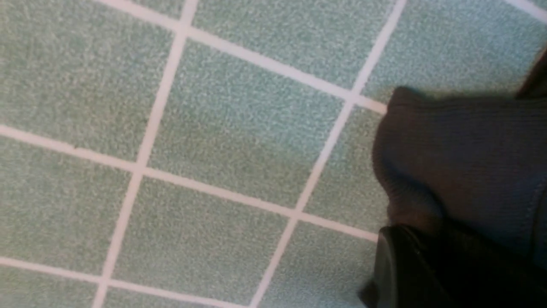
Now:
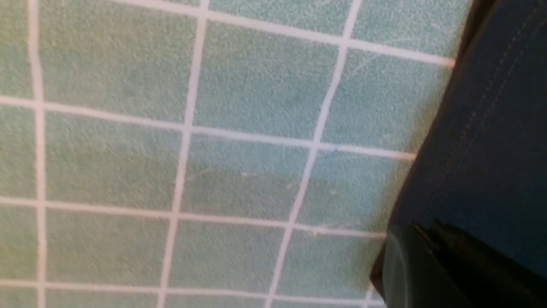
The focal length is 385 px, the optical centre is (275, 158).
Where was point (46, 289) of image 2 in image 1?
out of view
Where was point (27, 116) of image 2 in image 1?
out of view
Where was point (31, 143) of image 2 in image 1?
out of view
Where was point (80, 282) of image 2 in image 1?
out of view
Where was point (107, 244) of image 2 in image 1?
out of view
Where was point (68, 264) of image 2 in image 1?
out of view
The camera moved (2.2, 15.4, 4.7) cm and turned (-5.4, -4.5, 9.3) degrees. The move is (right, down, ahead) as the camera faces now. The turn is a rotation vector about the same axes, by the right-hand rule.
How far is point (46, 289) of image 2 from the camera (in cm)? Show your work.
Same point in image 1: out of view, so can't triangulate
Estimated depth: about 16.2 cm
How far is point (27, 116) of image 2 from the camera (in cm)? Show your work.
Same point in image 1: out of view, so can't triangulate
Estimated depth: about 12.9 cm
